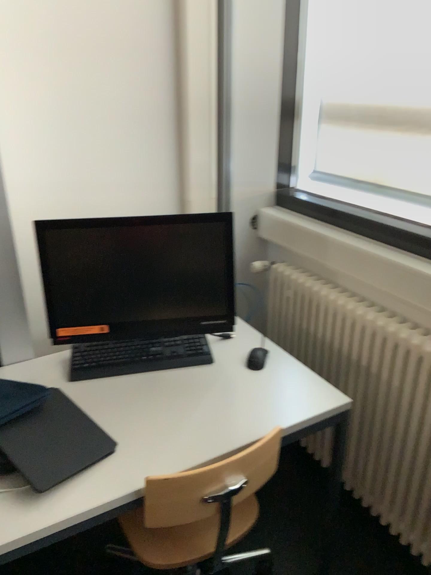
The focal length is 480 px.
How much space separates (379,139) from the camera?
1.96 metres

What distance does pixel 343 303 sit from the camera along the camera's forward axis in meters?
1.69

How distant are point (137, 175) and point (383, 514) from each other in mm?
1524

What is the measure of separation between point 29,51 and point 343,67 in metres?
1.31

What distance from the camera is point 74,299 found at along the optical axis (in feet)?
4.84

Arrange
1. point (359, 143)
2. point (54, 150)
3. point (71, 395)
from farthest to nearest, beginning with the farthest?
point (359, 143) → point (54, 150) → point (71, 395)

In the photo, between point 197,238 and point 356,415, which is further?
point 356,415

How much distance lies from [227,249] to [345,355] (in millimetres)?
599

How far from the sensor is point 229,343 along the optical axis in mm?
1660

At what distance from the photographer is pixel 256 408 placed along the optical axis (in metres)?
1.33

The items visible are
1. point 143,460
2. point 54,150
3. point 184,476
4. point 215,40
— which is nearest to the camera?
point 184,476

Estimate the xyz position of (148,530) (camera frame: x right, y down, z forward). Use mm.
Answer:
(-172, 644, 1243)

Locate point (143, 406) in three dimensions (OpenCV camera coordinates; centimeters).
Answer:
(-20, 35, 135)

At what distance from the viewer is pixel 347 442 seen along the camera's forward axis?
1782 mm

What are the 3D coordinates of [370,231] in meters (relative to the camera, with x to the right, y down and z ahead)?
(0.55, -0.18, 1.69)

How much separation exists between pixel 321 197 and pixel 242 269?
21.3 inches

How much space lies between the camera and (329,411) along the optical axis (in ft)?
4.41

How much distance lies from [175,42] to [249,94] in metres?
0.39

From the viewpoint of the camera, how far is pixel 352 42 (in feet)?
6.91

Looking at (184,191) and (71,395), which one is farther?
(184,191)

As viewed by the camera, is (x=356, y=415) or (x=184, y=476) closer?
(x=184, y=476)

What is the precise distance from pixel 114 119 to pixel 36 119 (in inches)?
10.6

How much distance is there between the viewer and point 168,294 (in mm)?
1504
